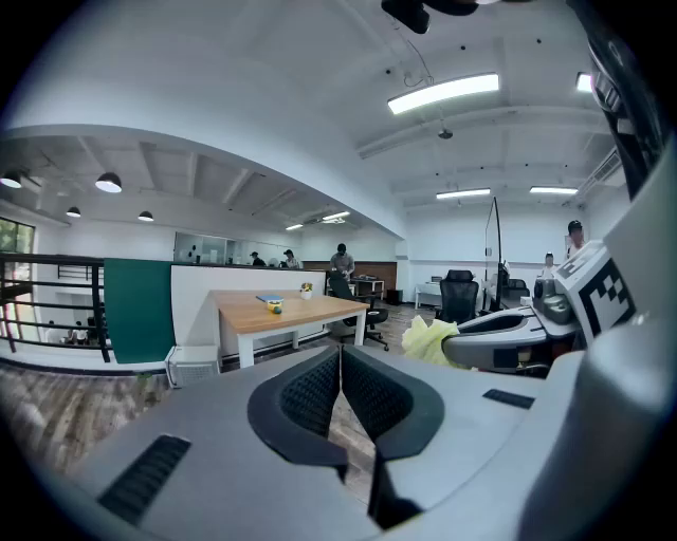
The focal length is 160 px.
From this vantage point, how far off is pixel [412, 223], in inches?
Somewhere near 203.9 inches.

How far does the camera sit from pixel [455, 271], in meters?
It's 2.005 meters away.

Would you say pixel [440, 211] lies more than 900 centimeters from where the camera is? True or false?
false

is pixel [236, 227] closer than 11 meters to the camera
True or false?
true

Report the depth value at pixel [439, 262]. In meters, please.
Somewhere near 4.571 meters.

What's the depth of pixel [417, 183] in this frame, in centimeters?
Estimated at 399.0 centimeters.

